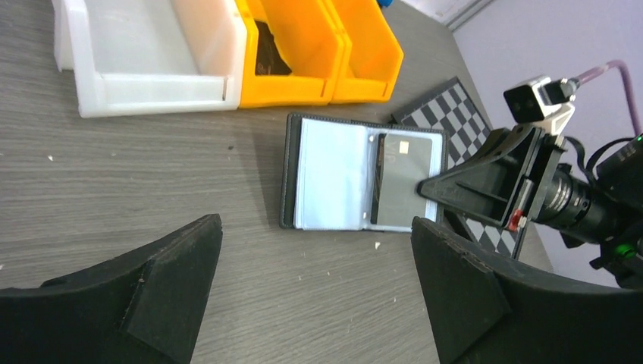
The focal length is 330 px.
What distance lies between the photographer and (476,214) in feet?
0.985

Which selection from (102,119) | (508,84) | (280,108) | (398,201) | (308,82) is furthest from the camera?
(508,84)

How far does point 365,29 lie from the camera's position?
0.447 m

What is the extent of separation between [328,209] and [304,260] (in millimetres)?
56

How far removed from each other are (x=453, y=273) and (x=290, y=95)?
266 millimetres

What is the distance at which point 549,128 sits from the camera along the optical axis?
311mm

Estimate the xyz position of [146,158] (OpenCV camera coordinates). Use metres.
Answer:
(-0.138, -0.020, 0.257)

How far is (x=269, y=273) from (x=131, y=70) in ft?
0.680

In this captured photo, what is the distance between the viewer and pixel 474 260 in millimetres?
92

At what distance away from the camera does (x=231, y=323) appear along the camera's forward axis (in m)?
0.249

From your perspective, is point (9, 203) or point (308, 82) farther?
point (308, 82)

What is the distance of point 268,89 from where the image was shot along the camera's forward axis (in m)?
0.309

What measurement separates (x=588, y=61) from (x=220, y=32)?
0.735m

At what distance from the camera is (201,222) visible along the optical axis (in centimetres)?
13.2

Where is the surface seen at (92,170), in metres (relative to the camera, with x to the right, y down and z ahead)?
(-0.163, -0.009, 0.230)

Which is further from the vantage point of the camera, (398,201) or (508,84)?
(508,84)

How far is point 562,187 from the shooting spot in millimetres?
302

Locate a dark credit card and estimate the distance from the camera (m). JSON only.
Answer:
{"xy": [401, 178], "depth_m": 0.304}
